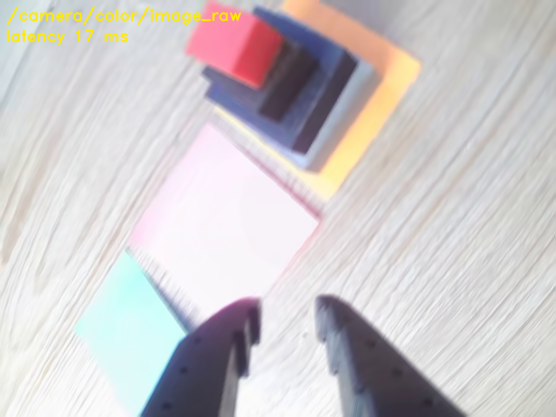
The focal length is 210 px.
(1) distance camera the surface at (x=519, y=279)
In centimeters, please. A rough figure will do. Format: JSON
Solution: {"estimate_cm": 18}
